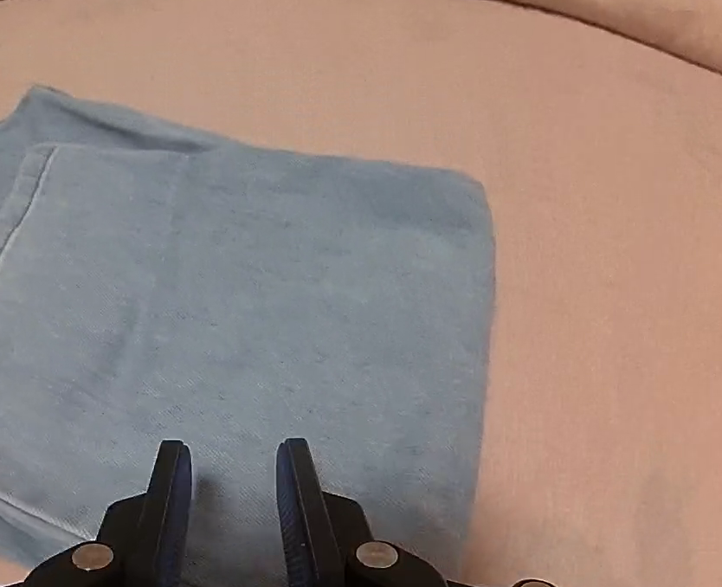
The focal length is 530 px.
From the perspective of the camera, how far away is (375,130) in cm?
26.6

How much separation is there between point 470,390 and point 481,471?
27 mm

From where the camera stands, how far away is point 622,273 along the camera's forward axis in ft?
0.722

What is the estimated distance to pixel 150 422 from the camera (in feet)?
0.497

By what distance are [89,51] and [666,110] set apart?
0.414m

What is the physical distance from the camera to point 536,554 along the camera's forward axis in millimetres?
145

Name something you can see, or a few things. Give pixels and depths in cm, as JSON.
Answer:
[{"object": "pink bed", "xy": [629, 331], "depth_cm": 20.0}, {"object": "jeans", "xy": [153, 287], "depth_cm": 18.0}]

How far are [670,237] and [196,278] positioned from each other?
0.226 metres

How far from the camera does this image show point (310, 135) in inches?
10.21

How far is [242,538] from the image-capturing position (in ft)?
0.401

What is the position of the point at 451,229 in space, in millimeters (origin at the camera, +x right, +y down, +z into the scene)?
(36, -25, 208)

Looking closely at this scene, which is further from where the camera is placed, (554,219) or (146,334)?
(554,219)

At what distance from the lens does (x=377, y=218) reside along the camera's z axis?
20.4cm

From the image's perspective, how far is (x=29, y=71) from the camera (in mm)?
309

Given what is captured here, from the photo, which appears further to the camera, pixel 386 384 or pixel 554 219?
pixel 554 219

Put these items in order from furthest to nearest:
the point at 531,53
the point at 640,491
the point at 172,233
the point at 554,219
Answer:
the point at 531,53 → the point at 554,219 → the point at 172,233 → the point at 640,491

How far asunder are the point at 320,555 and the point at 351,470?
0.238ft

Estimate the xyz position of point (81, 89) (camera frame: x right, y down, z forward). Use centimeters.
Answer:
(-16.9, -13.3, 28.8)
